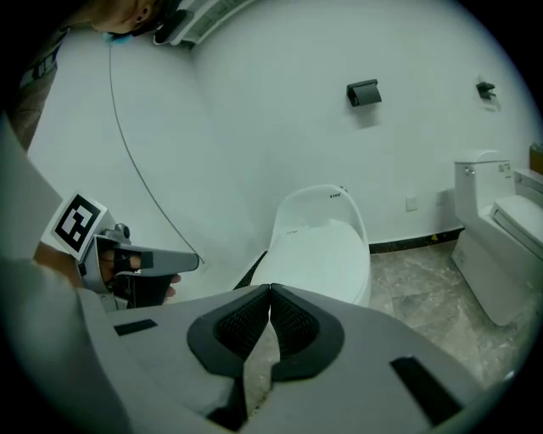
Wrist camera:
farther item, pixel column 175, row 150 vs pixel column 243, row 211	Pixel column 243, row 211.
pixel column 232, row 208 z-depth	105.4 cm.
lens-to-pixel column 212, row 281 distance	81.6 cm.
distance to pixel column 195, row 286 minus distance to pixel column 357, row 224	26.0 cm.
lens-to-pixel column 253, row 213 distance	117.4 cm.
